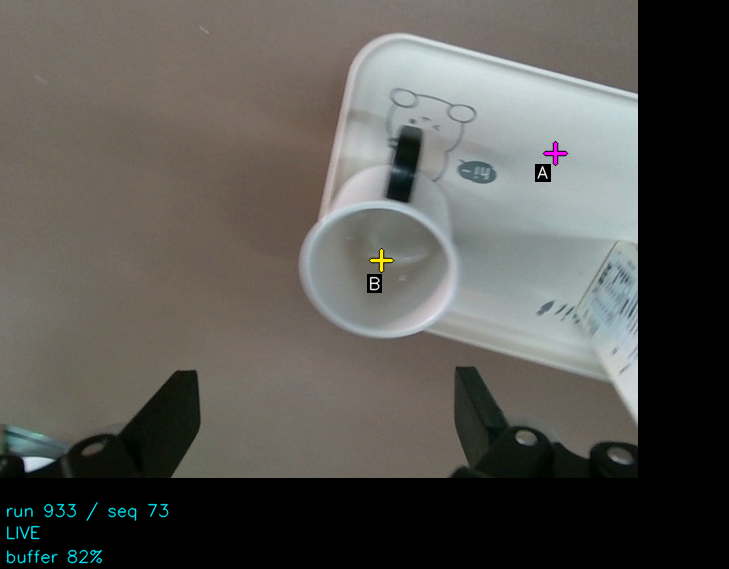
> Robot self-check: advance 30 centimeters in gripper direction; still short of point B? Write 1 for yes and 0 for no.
0
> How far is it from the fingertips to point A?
I estimate 22.4 centimeters.
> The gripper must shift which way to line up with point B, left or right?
Right, as far as I can tell.
